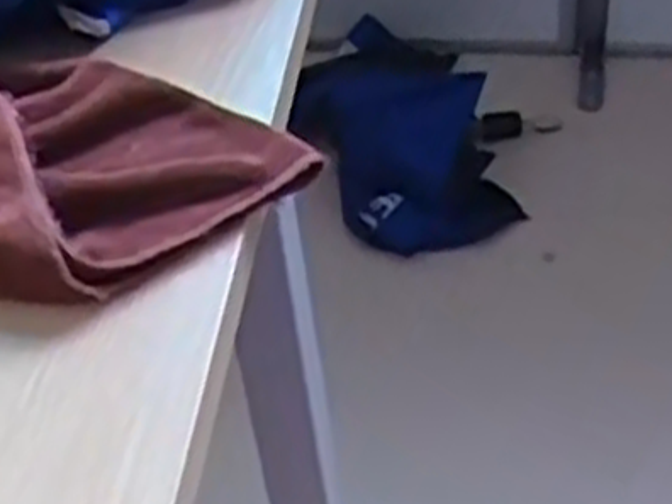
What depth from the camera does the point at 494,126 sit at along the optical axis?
2.06 metres

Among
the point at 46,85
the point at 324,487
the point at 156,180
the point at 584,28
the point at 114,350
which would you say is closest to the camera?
the point at 114,350

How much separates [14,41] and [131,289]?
0.21 meters

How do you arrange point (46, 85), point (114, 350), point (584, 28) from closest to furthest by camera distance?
point (114, 350), point (46, 85), point (584, 28)

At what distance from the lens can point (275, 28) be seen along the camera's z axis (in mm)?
732

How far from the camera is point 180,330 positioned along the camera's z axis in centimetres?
55.7

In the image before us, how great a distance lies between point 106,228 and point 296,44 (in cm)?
19.0

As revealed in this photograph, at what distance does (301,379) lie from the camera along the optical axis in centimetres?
104.2

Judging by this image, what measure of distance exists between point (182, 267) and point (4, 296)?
0.08m

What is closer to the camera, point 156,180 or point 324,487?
point 156,180

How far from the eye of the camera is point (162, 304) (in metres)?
0.57

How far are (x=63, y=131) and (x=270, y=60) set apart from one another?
12.2cm

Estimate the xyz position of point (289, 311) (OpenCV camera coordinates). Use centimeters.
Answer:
(-3.6, 4.5, 99.2)

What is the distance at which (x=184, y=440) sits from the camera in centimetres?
51.6

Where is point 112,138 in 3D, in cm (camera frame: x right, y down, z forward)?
(-11.3, -5.8, 65.7)

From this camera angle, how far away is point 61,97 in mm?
660

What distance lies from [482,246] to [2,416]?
1.38 metres

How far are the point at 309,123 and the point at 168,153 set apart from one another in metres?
1.27

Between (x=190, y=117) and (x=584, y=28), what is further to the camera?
(x=584, y=28)

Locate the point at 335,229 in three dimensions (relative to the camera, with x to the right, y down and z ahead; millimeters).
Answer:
(-1, -34, 1932)

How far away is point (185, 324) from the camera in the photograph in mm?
558

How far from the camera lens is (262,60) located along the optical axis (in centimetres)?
70.7

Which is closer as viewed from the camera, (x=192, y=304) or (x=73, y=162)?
(x=192, y=304)
